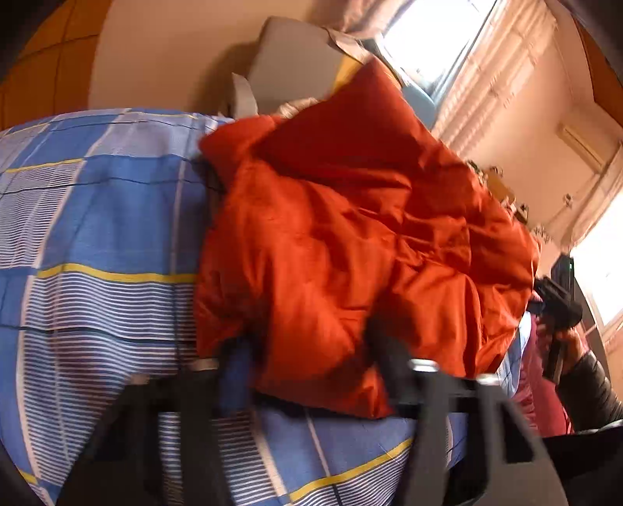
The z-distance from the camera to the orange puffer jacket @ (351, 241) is 12.2 centimetres.
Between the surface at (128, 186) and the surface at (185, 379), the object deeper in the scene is the surface at (128, 186).
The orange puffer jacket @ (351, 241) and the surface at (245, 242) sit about 5.3 centimetres from each other.
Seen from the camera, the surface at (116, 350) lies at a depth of 9.8 centimetres.
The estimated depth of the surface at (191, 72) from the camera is 85.5 centimetres.
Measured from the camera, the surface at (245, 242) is 10.6 centimetres away.
